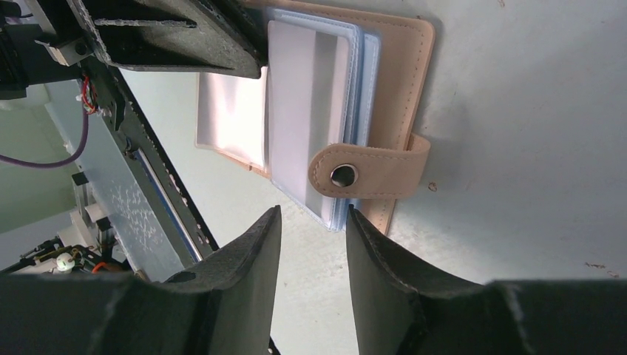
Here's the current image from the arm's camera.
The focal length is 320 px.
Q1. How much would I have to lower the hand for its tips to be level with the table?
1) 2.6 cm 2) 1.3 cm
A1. 1

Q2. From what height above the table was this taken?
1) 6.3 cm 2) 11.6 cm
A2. 2

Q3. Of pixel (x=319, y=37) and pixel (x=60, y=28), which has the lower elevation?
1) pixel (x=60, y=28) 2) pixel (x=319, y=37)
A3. 2

